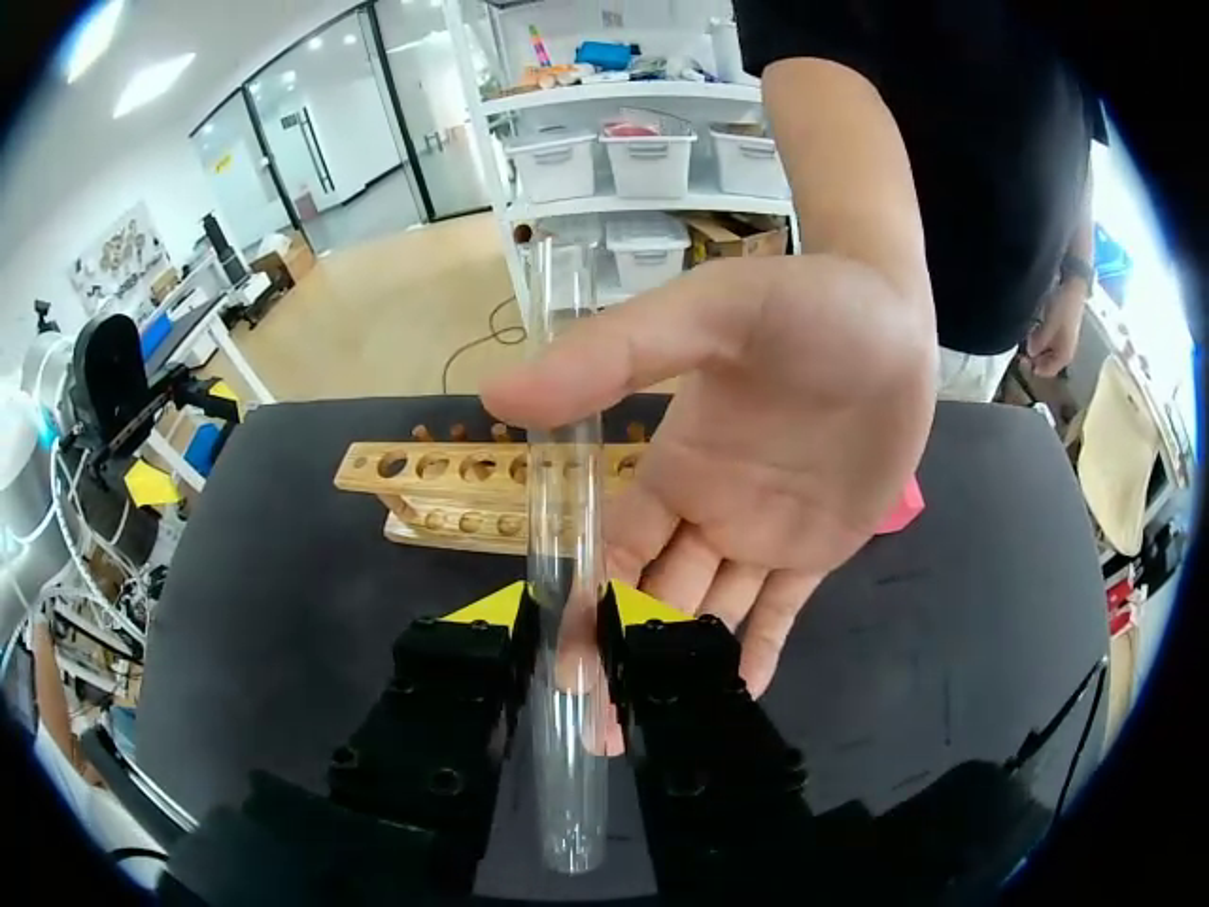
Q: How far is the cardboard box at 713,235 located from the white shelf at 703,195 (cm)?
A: 15.3
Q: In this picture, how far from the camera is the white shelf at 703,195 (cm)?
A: 112.5
